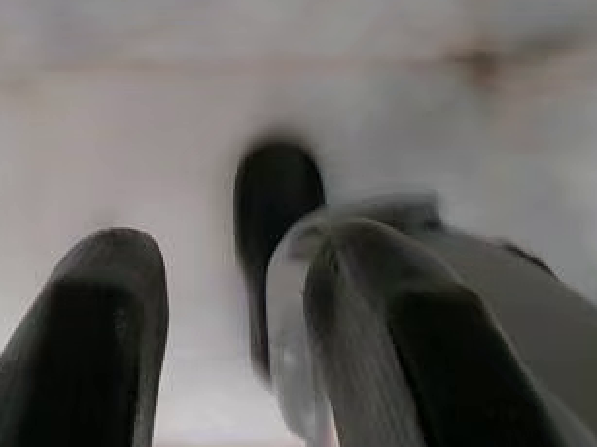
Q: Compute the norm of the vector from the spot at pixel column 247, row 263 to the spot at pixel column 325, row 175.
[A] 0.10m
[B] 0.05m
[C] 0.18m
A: A
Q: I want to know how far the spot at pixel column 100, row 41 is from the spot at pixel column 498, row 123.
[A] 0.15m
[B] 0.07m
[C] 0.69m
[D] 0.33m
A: D
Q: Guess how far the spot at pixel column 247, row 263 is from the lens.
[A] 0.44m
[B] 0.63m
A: B
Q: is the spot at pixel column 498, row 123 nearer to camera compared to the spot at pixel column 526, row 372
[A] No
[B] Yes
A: A
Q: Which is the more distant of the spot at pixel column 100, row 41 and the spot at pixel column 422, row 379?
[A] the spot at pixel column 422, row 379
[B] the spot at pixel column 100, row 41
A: B
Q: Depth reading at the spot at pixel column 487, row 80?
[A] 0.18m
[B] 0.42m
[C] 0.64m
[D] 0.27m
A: C
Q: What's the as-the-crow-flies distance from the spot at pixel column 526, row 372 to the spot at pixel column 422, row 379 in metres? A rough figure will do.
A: 0.01m.
